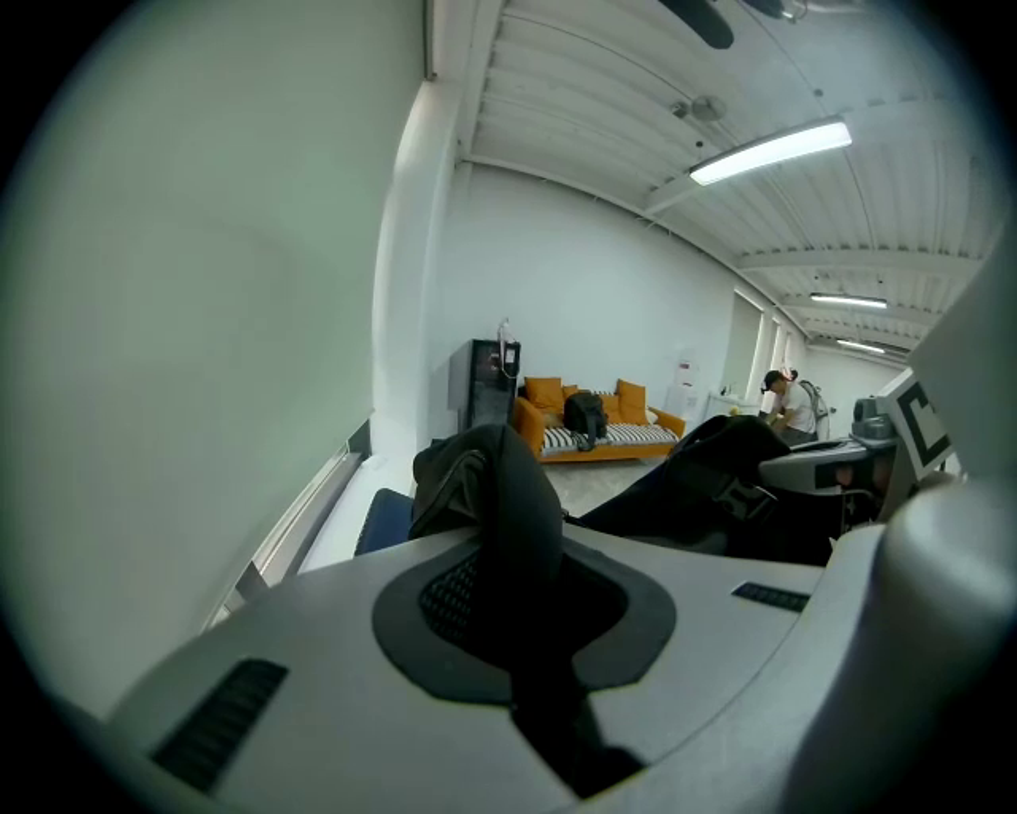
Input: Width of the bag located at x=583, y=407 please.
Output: approx. 1.1 feet
